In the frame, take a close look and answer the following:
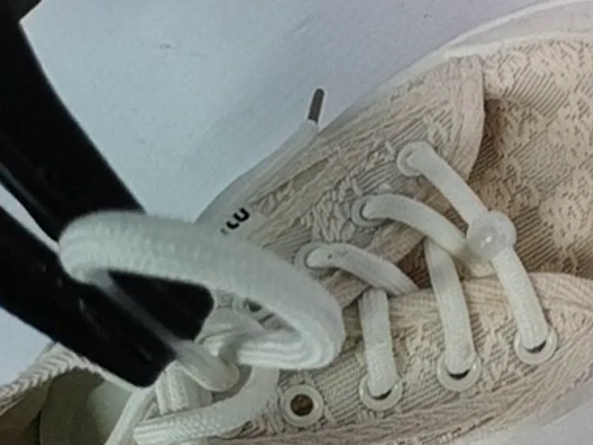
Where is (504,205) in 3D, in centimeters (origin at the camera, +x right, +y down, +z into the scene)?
(4.9, -0.4, 12.0)

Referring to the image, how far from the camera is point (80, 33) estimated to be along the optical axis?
0.262 m

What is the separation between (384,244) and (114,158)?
160 mm

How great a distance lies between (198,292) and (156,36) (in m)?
0.201

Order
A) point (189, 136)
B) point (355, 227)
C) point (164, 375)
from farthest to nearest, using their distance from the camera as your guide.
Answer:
point (189, 136) > point (355, 227) > point (164, 375)

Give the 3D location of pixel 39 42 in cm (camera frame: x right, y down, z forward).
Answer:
(-15.1, -10.8, 28.2)

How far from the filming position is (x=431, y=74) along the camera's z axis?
4.80 inches

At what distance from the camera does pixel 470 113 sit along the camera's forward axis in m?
0.111

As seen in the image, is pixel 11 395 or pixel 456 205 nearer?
pixel 456 205

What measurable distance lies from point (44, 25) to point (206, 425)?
0.924ft

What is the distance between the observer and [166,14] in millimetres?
234

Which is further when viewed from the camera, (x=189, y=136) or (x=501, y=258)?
(x=189, y=136)

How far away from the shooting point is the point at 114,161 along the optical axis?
230 mm

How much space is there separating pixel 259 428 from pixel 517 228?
72mm

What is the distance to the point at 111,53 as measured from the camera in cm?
24.6

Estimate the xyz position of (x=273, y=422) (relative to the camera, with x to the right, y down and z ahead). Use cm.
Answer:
(-0.4, 4.0, 10.3)

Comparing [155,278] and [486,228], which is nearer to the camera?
[155,278]

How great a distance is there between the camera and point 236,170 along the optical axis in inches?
7.82

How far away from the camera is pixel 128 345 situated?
0.061 meters

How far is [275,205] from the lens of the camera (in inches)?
4.92

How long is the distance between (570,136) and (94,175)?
0.339 feet

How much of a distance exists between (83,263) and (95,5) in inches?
10.07

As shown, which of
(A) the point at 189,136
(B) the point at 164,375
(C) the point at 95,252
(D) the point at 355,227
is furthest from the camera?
(A) the point at 189,136
